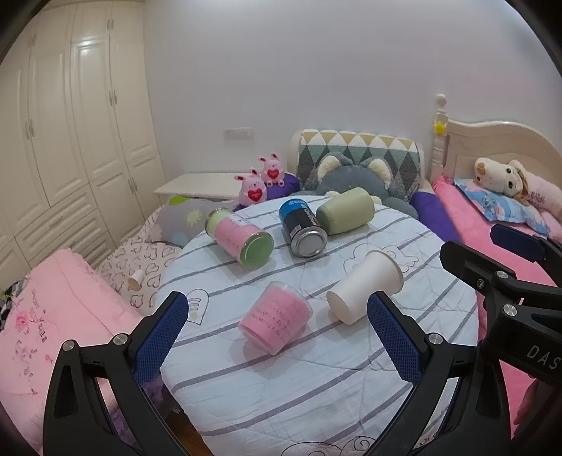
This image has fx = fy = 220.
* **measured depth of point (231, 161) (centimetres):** 156.2
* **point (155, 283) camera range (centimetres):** 92.6
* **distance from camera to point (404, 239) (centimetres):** 38.1
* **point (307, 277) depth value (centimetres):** 33.0
